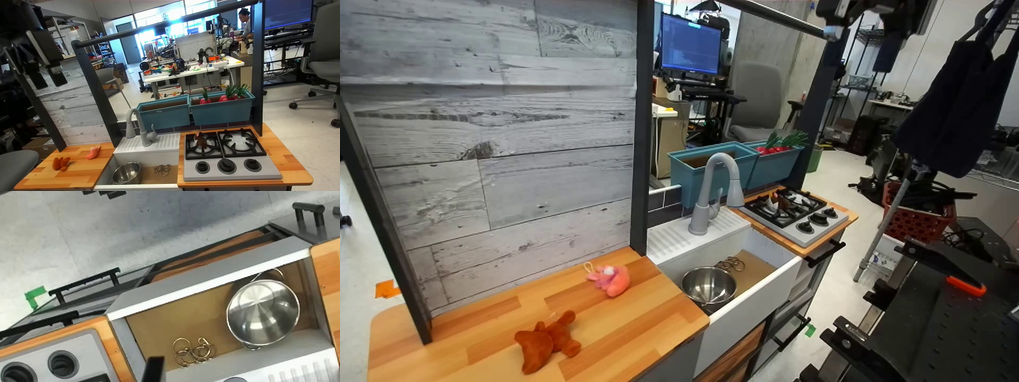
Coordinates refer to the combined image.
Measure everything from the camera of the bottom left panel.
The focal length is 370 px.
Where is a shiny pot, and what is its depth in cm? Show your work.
Location: (263, 311)
Edges: (232, 333), (293, 292)
Size in pixels = √((293 − 232)² + (333 − 292)²) = 73 px
Actual size ≈ 12.2 cm
Distance from the camera = focal length × actual size / size in pixels = 370 × 12.2 / 73 = 61.8 cm
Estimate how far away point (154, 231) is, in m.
1.084
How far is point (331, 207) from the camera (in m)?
0.853
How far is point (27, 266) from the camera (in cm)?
114.9
